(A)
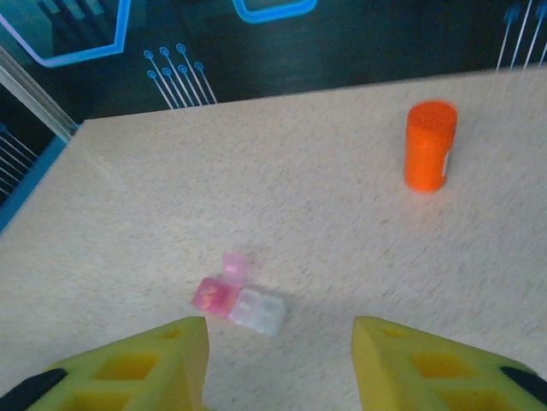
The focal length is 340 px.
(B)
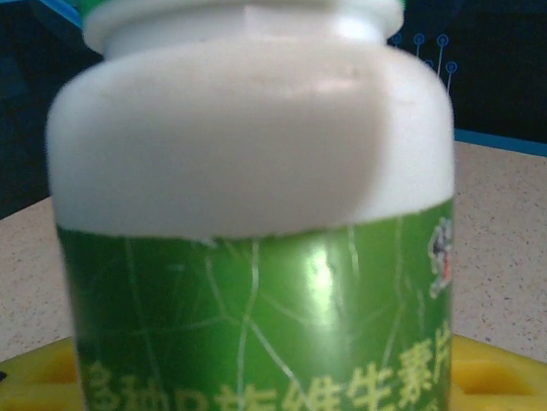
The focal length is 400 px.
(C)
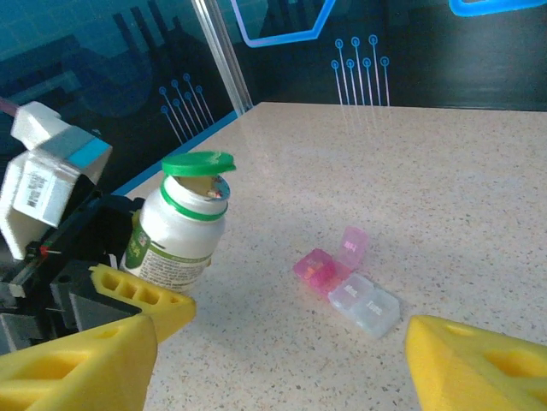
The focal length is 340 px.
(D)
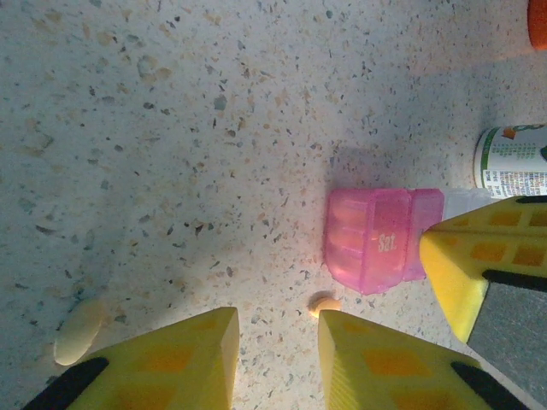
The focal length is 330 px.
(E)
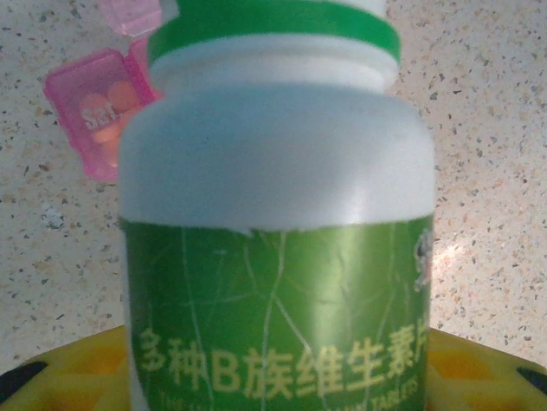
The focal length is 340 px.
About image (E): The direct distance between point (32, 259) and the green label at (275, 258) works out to 126 mm.
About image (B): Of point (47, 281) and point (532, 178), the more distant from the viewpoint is point (532, 178).
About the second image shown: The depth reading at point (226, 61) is 44 mm.
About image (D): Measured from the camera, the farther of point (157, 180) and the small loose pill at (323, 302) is the small loose pill at (323, 302).
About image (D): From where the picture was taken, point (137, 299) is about 93 mm away.
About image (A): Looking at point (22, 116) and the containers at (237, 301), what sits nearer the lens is the containers at (237, 301).
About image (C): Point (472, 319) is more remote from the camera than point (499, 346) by 214 mm.
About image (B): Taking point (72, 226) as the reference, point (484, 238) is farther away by 345 mm.
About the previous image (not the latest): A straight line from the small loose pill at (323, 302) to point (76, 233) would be 95 mm long.
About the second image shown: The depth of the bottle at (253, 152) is 44 mm.
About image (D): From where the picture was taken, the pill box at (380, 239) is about 124 mm away.
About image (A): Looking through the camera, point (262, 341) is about 382 mm away.
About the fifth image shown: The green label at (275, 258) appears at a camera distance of 45 mm.
